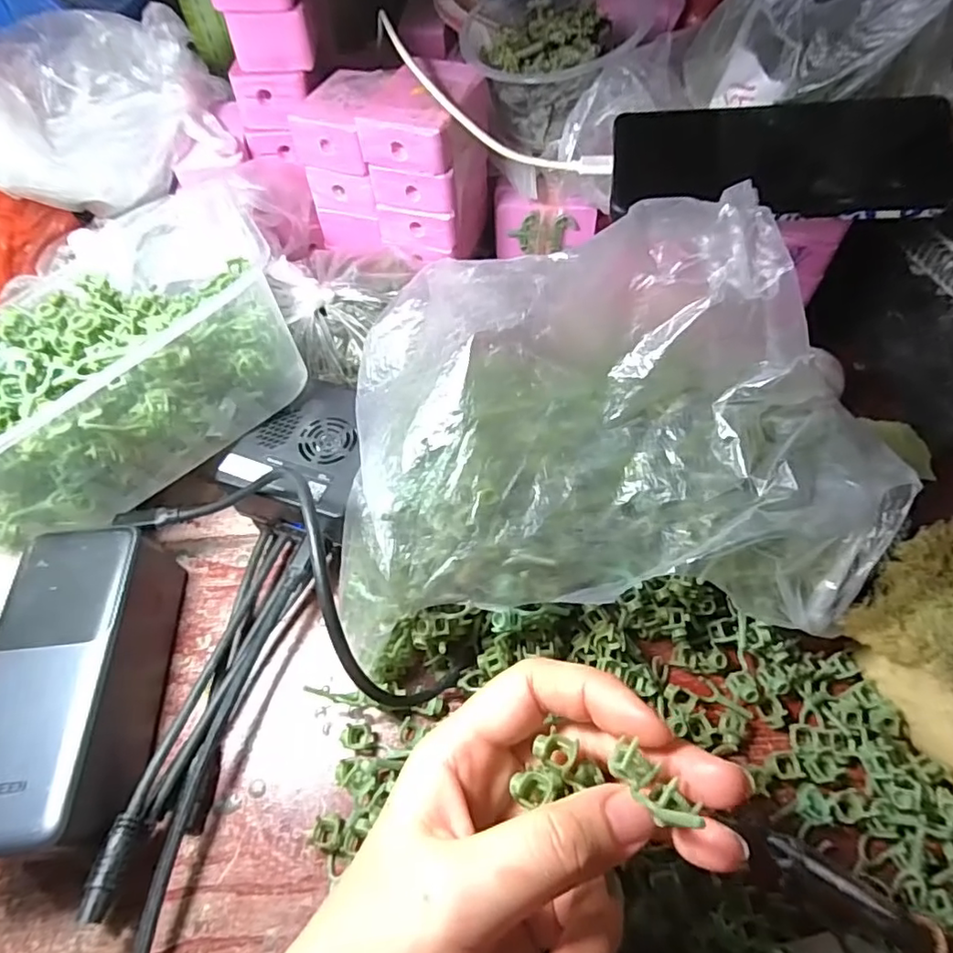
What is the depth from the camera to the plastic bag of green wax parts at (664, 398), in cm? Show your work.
Opposite edges: (353, 486), (920, 486)
Real span parallel to the image plane ≈ 24.9 cm
Span in pixels = 920 - 353 = 567 px
Focal length ≈ 570 px
Depth = focal length · real span / span in pixels = 570 · 24.9 / 567 = 25.0 cm
